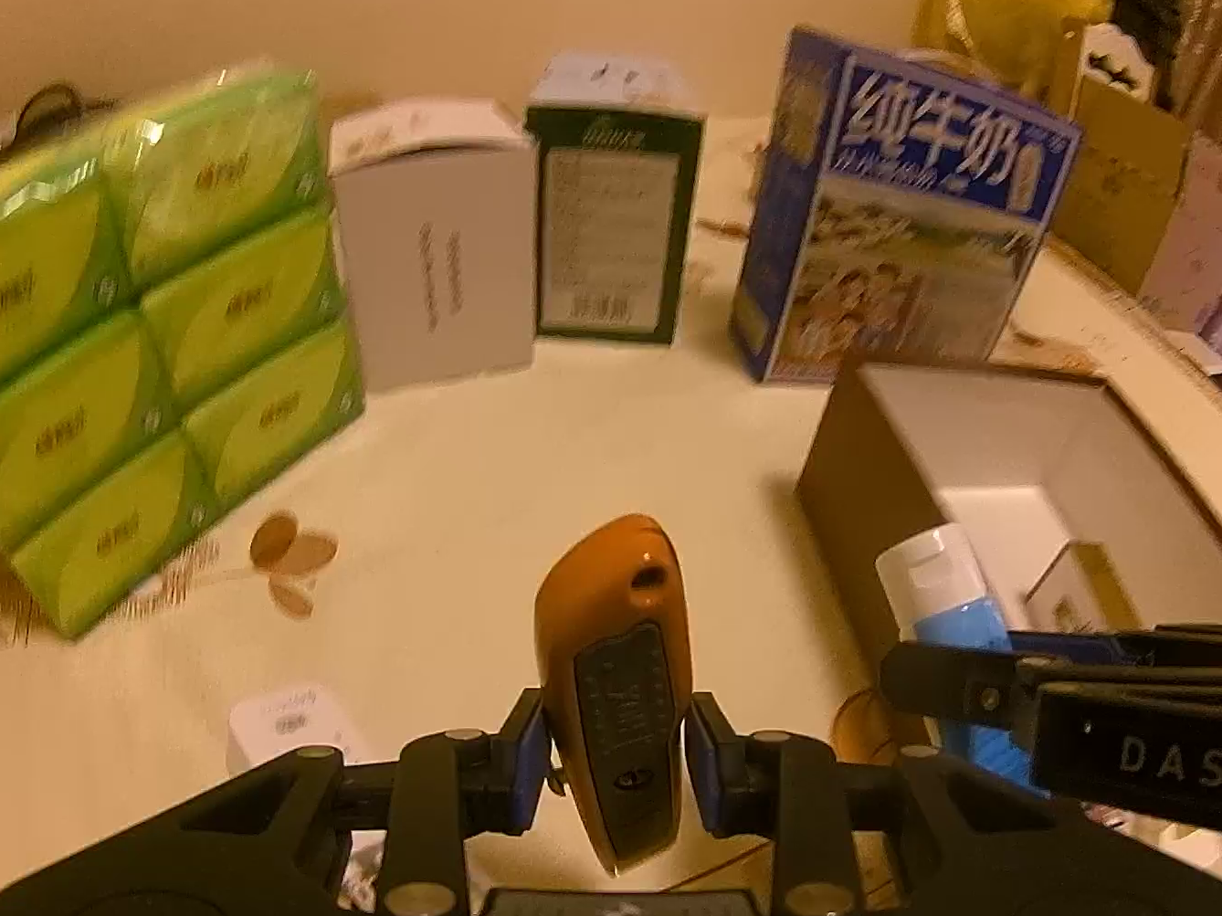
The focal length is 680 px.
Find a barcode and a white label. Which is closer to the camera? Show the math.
Barcode: at (605, 308), depth ≈ 53.1 cm
White label: at (605, 221), depth ≈ 47.2 cm
Compare the depths: 47.2 < 53.1
Closer to the camera: white label
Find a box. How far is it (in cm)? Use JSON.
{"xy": [616, 126], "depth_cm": 41.6}
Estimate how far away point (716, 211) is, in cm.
77.9
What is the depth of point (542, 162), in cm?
43.4
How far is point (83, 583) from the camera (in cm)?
30.8
